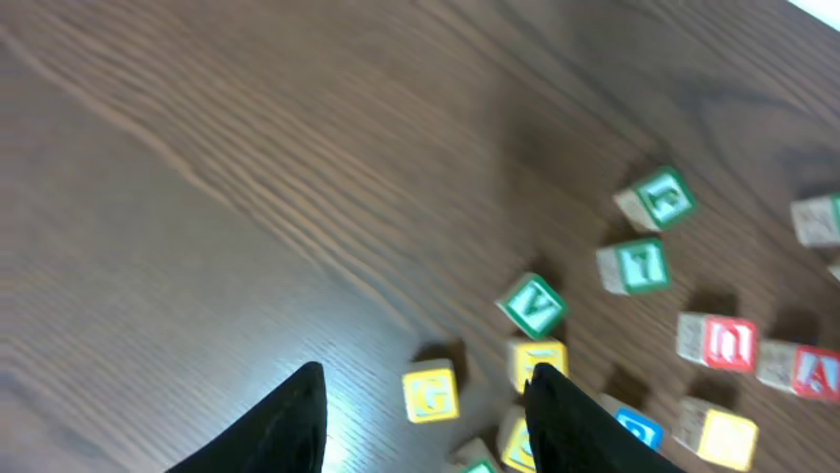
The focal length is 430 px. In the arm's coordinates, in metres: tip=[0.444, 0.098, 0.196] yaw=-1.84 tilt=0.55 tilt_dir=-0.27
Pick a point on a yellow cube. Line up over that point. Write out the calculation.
Yellow cube: pixel (429, 388)
Spot straight below the gripper: (419, 313)
Gap right in the image ≈ 0.007 m
Gap up in the image ≈ -0.044 m
Image right, in the arm's axes = (cos(yaw), sin(yaw)) = (cos(-1.84), sin(-1.84)) = (-0.266, -0.964)
Image up, in the arm's axes = (-sin(yaw), cos(yaw)) = (0.964, -0.266)
Move = gap right × image right + gap up × image up = 0.007 × (-0.266, -0.964) + (-0.044) × (0.964, -0.266) = (-0.044, 0.005) m
Goal = tip + move = (0.444, 0.098) + (-0.044, 0.005) = (0.400, 0.103) m
Length of the move = √((-0.044)² + 0.005²) = 0.044 m
Already lined up (within 0.02 m)? 0.044 ≥ 0.02, so no
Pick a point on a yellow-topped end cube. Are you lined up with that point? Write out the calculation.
Yellow-topped end cube: pixel (529, 352)
Spot straight below the gripper: (419, 313)
Gap right in the image ≈ 0.068 m
Gap up in the image ≈ -0.021 m
Image right, in the arm's axes = (cos(yaw), sin(yaw)) = (cos(-1.84), sin(-1.84)) = (-0.266, -0.964)
Image up, in the arm's axes = (-sin(yaw), cos(yaw)) = (0.964, -0.266)
Move = gap right × image right + gap up × image up = 0.068 × (-0.266, -0.964) + (-0.021) × (0.964, -0.266) = (-0.038, -0.060) m
Goal = tip + move = (0.444, 0.098) + (-0.038, -0.060) = (0.406, 0.038) m
Length of the move = √((-0.038)² + (-0.060)²) = 0.071 m
Lined up (within 0.02 m)? 0.071 ≥ 0.02, so no
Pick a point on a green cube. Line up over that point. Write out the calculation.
Green cube: pixel (634, 271)
Spot straight below the gripper: (419, 313)
Gap right in the image ≈ 0.134 m
Gap up in the image ≈ 0.030 m
Image right, in the arm's axes = (cos(yaw), sin(yaw)) = (cos(-1.84), sin(-1.84)) = (-0.266, -0.964)
Image up, in the arm's axes = (-sin(yaw), cos(yaw)) = (0.964, -0.266)
Move = gap right × image right + gap up × image up = 0.134 × (-0.266, -0.964) + 0.030 × (0.964, -0.266) = (-0.007, -0.137) m
Goal = tip + move = (0.444, 0.098) + (-0.007, -0.137) = (0.437, -0.039) m
Length of the move = √((-0.007)² + (-0.137)²) = 0.137 m
Already lined up (within 0.02 m)? 0.137 ≥ 0.02, so no
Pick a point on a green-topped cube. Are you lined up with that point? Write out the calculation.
Green-topped cube: pixel (532, 304)
Spot straight below the gripper: (419, 313)
Gap right in the image ≈ 0.069 m
Gap up in the image ≈ 0.009 m
Image right, in the arm's axes = (cos(yaw), sin(yaw)) = (cos(-1.84), sin(-1.84)) = (-0.266, -0.964)
Image up, in the arm's axes = (-sin(yaw), cos(yaw)) = (0.964, -0.266)
Move = gap right × image right + gap up × image up = 0.069 × (-0.266, -0.964) + 0.009 × (0.964, -0.266) = (-0.010, -0.069) m
Goal = tip + move = (0.444, 0.098) + (-0.010, -0.069) = (0.434, 0.029) m
Length of the move = √((-0.010)² + (-0.069)²) = 0.070 m
Lined up (within 0.02 m)? 0.070 ≥ 0.02, so no
